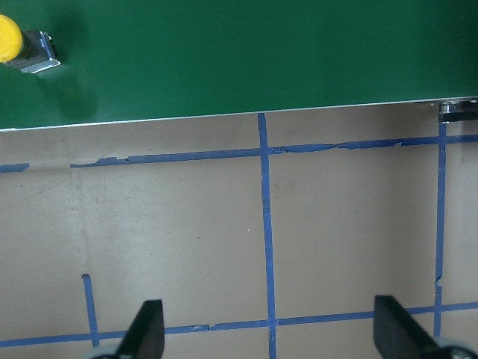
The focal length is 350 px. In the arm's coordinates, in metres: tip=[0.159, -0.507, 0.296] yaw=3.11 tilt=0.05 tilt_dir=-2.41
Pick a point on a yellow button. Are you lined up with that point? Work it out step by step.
Yellow button: pixel (10, 34)
Spot straight below the gripper: (241, 206)
Gap right in the picture: about -0.199 m
Gap up in the picture: about 0.178 m
Picture right, in the arm's axes = (cos(yaw), sin(yaw)) = (cos(3.11), sin(3.11)) = (-1.000, 0.032)
Picture up, in the arm's axes = (-sin(yaw), cos(yaw)) = (-0.032, -1.000)
Move = gap right * picture right + gap up * picture up = -0.199 * (-1.000, 0.032) + 0.178 * (-0.032, -1.000) = (0.193, -0.184) m
Goal = tip + move = (0.159, -0.507) + (0.193, -0.184) = (0.352, -0.691) m
Length of the move = sqrt(0.193^2 + (-0.184)^2) = 0.267 m
Lined up (within 0.02 m)? 0.267 >= 0.02, so no
